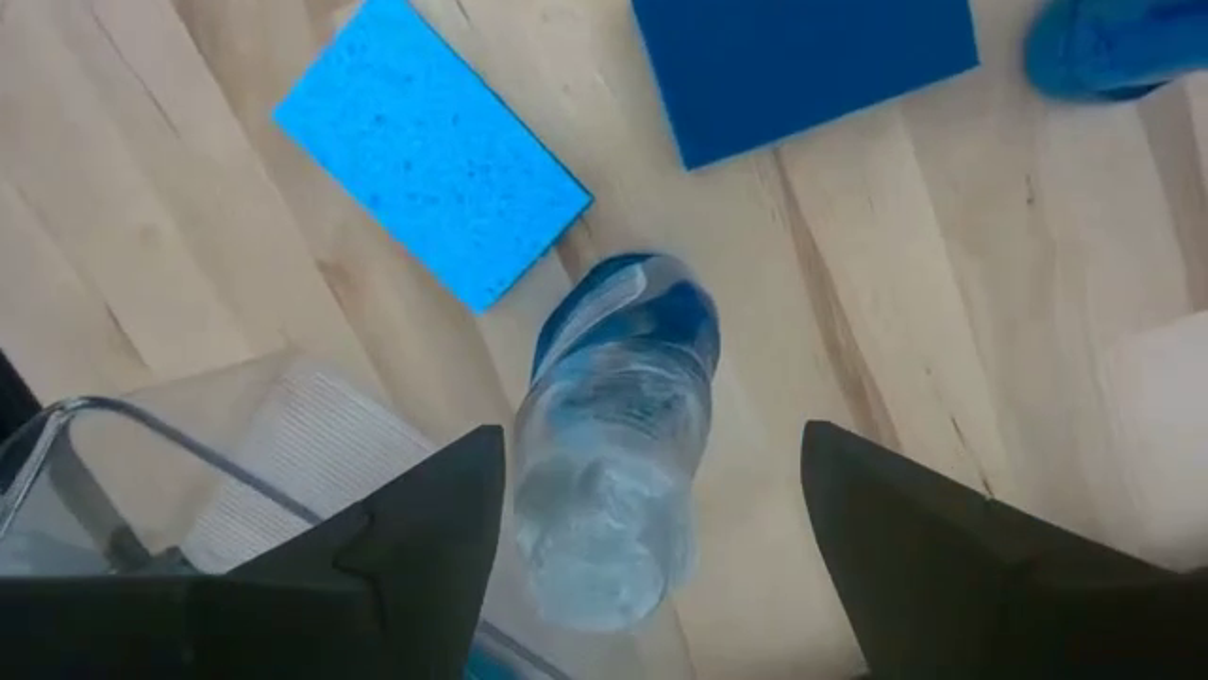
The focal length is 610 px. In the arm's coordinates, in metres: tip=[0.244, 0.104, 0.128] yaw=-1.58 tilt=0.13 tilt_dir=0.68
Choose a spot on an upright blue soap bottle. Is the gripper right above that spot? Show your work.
Upright blue soap bottle: at (614, 463)
Going straight down, the gripper lands at: (657, 447)
Error right in the picture ≈ -0.007 m
Error up in the picture ≈ 0.001 m
Picture right, in the arm's axes = (cos(yaw), sin(yaw)) = (cos(-1.58), sin(-1.58)) = (-0.009, -1.000)
Picture up, in the arm's axes = (-sin(yaw), cos(yaw)) = (1.000, -0.009)
Move = error right * picture right + error up * picture up = -0.007 * (-0.009, -1.000) + 0.001 * (1.000, -0.009) = (0.001, 0.007) m
Target = tip + move = (0.244, 0.104) + (0.001, 0.007) = (0.245, 0.111) m
Length of the move = sqrt(0.001^2 + 0.007^2) = 0.007 m
Lined up (within 0.02 m)? 0.007 < 0.02, so yes
